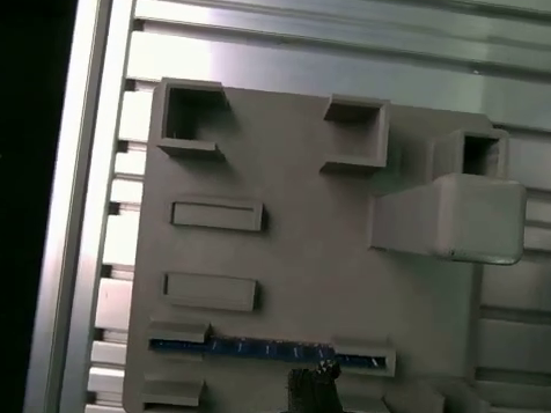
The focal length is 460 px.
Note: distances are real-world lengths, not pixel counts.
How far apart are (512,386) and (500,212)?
0.200 m

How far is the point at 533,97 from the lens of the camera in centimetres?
29.9

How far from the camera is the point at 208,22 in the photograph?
296mm

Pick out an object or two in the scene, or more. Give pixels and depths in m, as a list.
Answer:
- grey tray (295, 238): 0.284 m

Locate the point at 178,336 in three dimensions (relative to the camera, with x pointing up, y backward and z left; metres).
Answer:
(-0.073, -0.259, 0.055)

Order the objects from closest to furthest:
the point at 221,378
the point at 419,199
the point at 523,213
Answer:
the point at 523,213 → the point at 419,199 → the point at 221,378

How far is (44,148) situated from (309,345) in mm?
991

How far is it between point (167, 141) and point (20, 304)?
998 mm

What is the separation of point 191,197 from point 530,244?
22.0 cm

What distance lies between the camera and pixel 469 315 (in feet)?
0.942

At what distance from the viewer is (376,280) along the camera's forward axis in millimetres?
285

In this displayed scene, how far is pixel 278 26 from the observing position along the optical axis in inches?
11.68

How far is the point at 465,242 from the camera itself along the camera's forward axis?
148 millimetres

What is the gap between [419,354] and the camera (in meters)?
0.284

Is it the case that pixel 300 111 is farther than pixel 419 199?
Yes

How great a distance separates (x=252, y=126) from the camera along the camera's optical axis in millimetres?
286

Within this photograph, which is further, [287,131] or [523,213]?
[287,131]

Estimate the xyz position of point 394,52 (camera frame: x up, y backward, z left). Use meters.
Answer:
(0.100, -0.298, -0.077)
